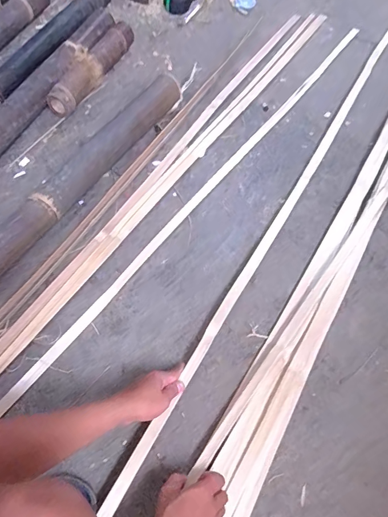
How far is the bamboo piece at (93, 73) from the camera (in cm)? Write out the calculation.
Opposite edges: (128, 25), (52, 112)
Physical size ≈ 30.7 cm
Size in the image = √((128 - 52)² + (112 - 25)²) = 116 px
Focal length ≈ 380 px
Distance = focal length · physical size / size in the image = 380 · 30.7 / 116 = 100.6 cm
